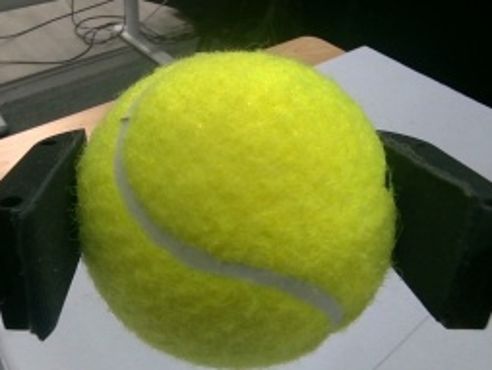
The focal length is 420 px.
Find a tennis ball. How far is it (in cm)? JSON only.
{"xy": [237, 208], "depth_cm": 7.8}
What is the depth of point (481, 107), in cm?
51.4
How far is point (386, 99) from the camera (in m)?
0.517
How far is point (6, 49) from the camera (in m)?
1.945
